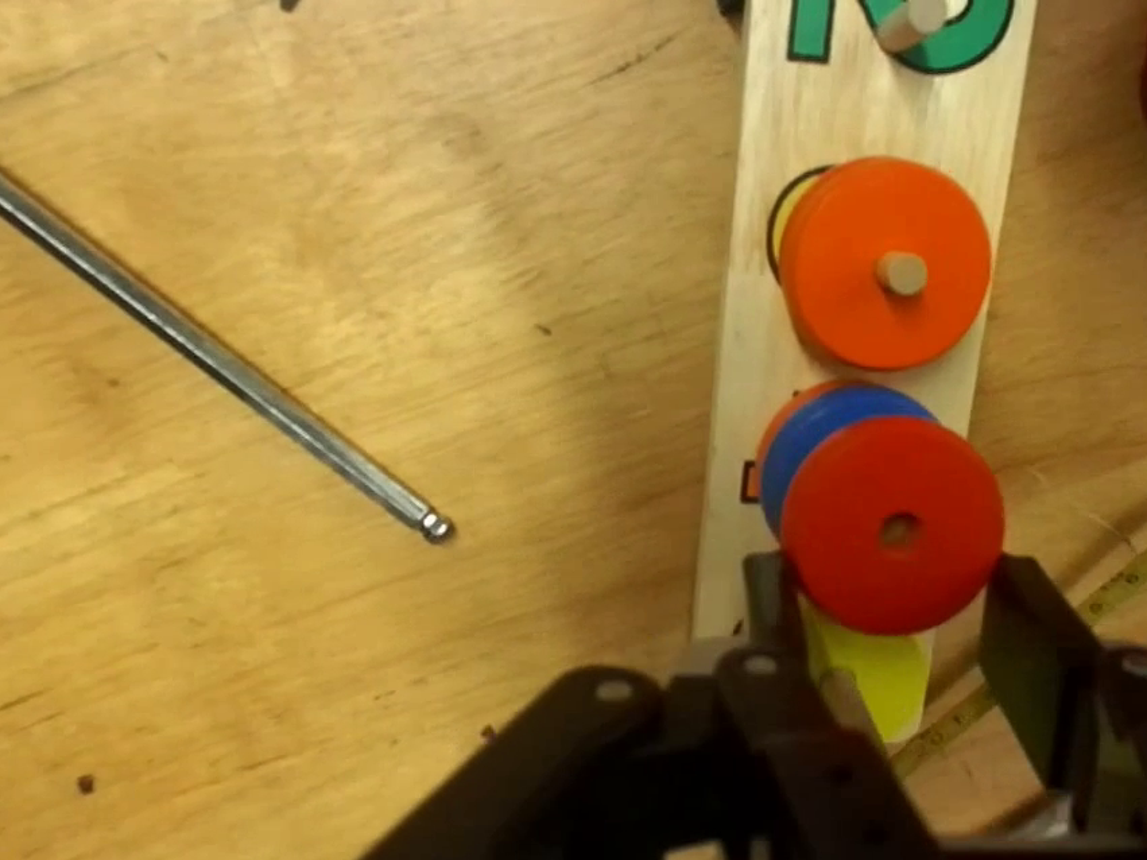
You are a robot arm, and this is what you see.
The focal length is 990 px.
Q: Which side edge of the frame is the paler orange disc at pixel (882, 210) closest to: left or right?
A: right
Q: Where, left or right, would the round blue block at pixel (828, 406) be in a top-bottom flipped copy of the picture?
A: right
